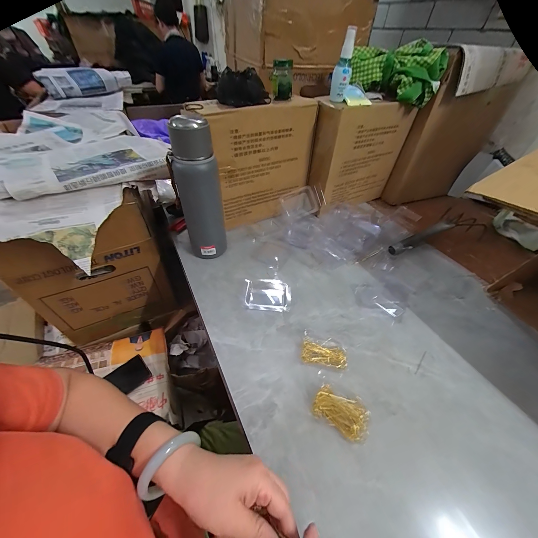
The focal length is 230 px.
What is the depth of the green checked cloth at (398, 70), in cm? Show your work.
Edge pixels: (352, 66), (447, 66)
Real size ~ 23.2 cm
Size in the image = 447 - 352 = 95 px
Depth = focal length * real size / size in the image = 230 * 23.2 / 95 = 56.2 cm
